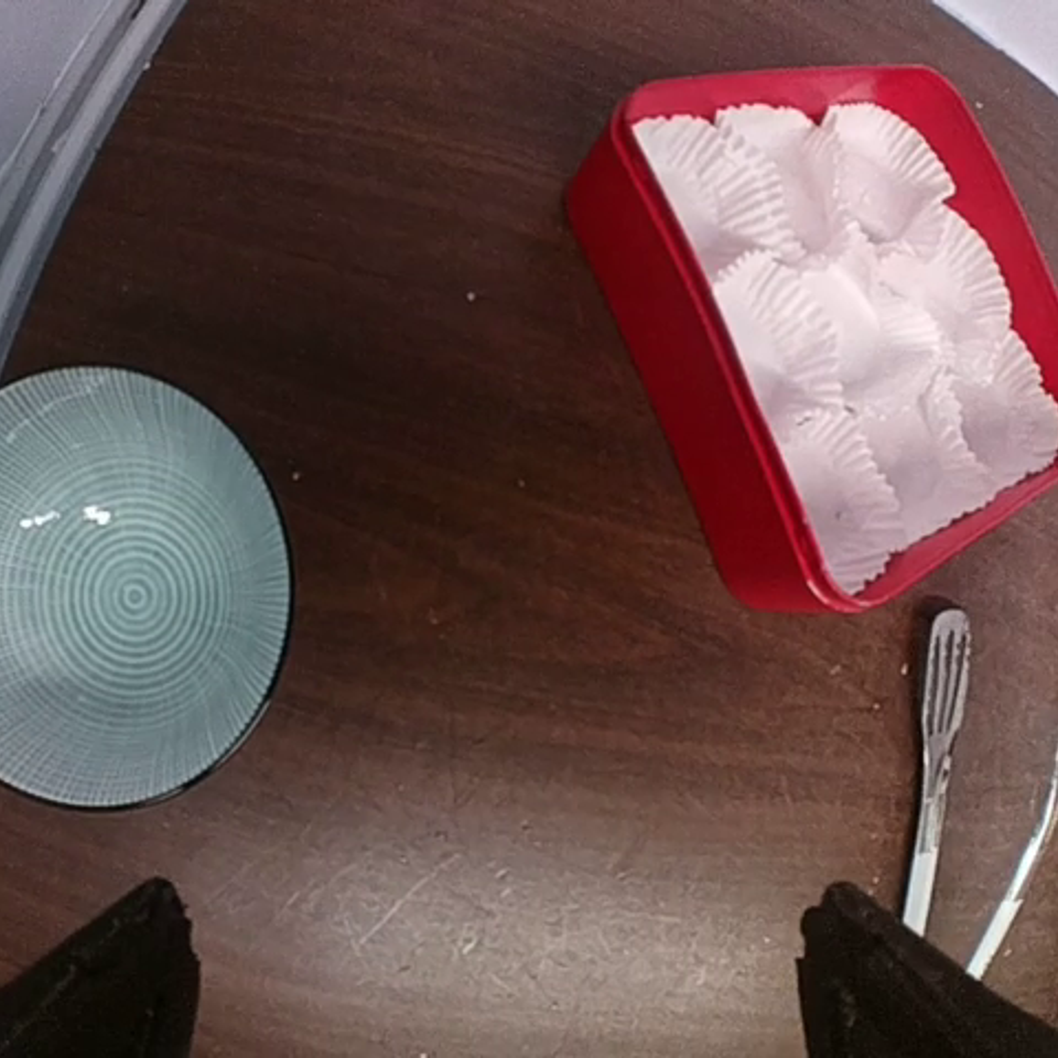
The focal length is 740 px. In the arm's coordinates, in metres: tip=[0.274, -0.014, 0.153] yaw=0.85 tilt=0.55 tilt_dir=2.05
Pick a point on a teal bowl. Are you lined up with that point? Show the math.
Teal bowl: pixel (93, 585)
Spot straight below the gripper: (399, 751)
Error right in the picture ≈ -0.097 m
Error up in the picture ≈ 0.051 m
Picture right, in the arm's axes = (cos(yaw), sin(yaw)) = (cos(0.85), sin(0.85)) = (0.660, 0.751)
Picture up, in the arm's axes = (-sin(yaw), cos(yaw)) = (-0.751, 0.660)
Move = error right × picture right + error up × picture up = -0.097 × (0.660, 0.751) + 0.051 × (-0.751, 0.660) = (-0.102, -0.039) m
Goal = tip + move = (0.274, -0.014) + (-0.102, -0.039) = (0.172, -0.053) m
Length of the move = √((-0.102)² + (-0.039)²) = 0.109 m
Lined up (within 0.02 m)? 0.109 ≥ 0.02, so no
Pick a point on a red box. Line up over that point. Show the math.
Red box: pixel (693, 375)
Spot straight below the gripper: (399, 751)
Error right in the picture ≈ 0.087 m
Error up in the picture ≈ 0.120 m
Picture right, in the arm's axes = (cos(yaw), sin(yaw)) = (cos(0.85), sin(0.85)) = (0.660, 0.751)
Picture up, in the arm's axes = (-sin(yaw), cos(yaw)) = (-0.751, 0.660)
Move = error right × picture right + error up × picture up = 0.087 × (0.660, 0.751) + 0.120 × (-0.751, 0.660) = (-0.033, 0.145) m
Goal = tip + move = (0.274, -0.014) + (-0.033, 0.145) = (0.241, 0.131) m
Length of the move = √((-0.033)² + 0.145²) = 0.149 m
Already lined up (within 0.02 m)? 0.149 ≥ 0.02, so no
